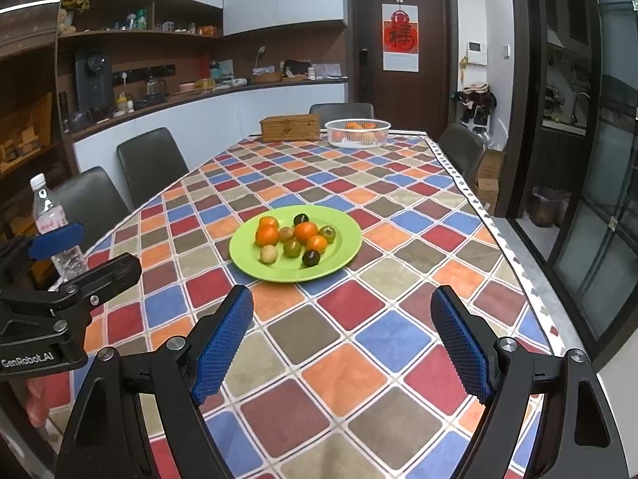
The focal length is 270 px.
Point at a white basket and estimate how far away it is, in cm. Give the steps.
Pixel: (343, 137)
Edge pixels: (327, 133), (388, 133)
Apparent size = 388 − 327 = 61 px
Real size ≈ 22.9 cm
Distance from the camera = focal length × real size ÷ apparent size = 270 × 22.9 ÷ 61 = 101.4 cm
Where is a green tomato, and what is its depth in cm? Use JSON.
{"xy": [327, 231], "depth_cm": 44.2}
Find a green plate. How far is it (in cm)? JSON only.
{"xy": [339, 253], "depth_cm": 40.9}
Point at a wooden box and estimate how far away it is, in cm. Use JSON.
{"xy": [285, 127], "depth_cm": 109.6}
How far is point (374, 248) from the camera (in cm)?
44.0
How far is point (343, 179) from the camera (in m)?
0.71
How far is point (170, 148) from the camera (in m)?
1.16
